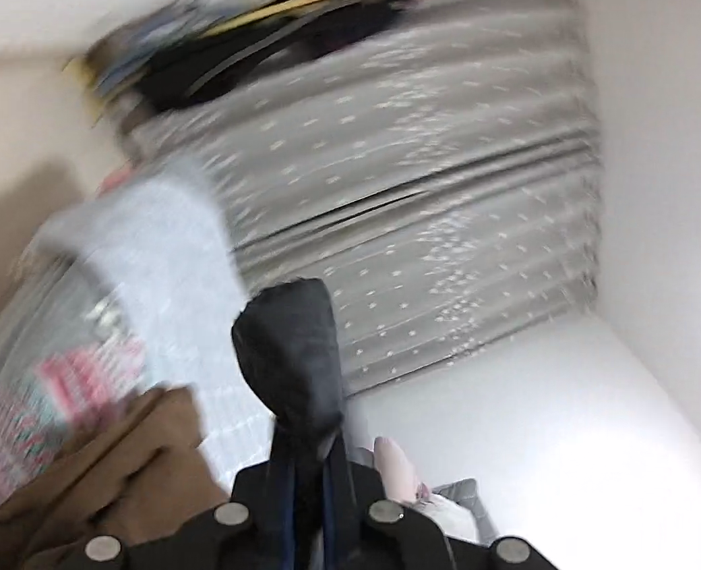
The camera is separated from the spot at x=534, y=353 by 116.3 in.
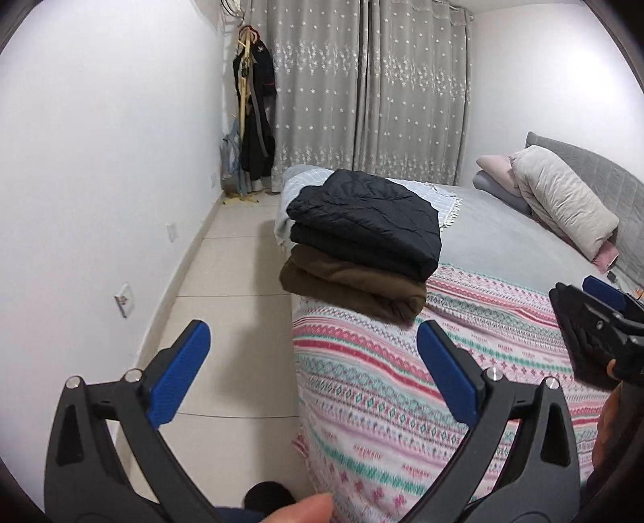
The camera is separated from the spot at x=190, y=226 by 53.3 in.
